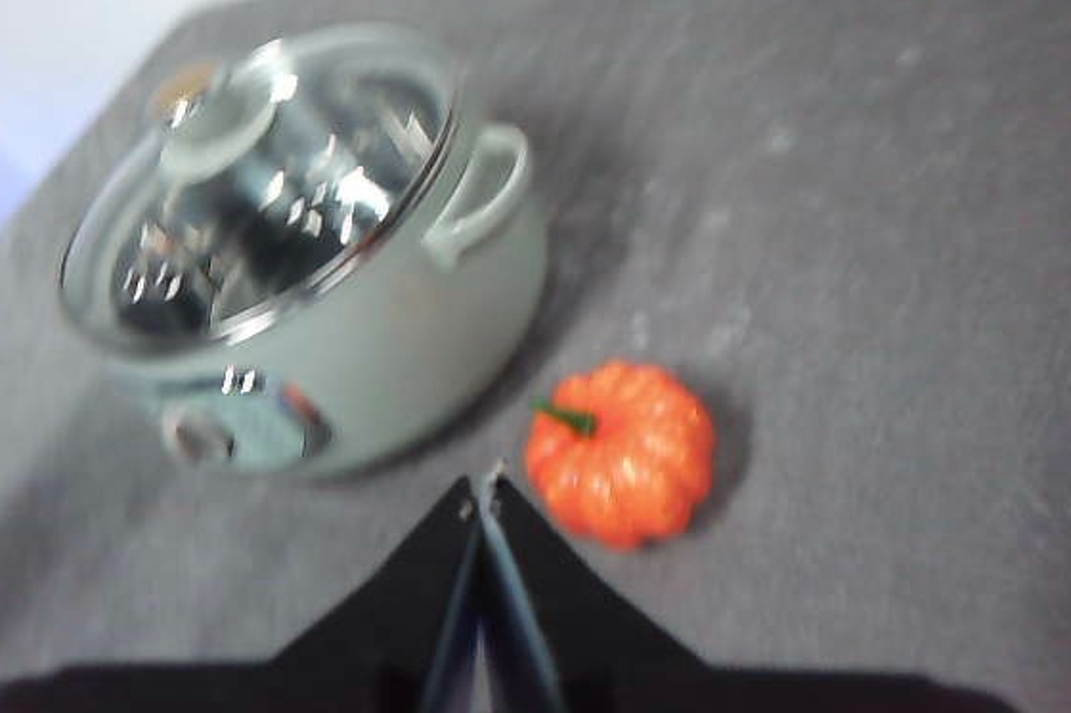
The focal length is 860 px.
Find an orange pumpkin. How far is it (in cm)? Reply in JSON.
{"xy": [622, 438], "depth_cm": 36.1}
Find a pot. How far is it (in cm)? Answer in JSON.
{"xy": [345, 157], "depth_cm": 53.8}
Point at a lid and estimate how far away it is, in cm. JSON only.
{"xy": [184, 228], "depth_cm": 54.2}
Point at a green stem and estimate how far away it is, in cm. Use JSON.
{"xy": [584, 421], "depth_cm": 37.0}
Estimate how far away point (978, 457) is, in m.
0.346
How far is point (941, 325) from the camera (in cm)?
38.7
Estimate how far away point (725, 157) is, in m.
0.510
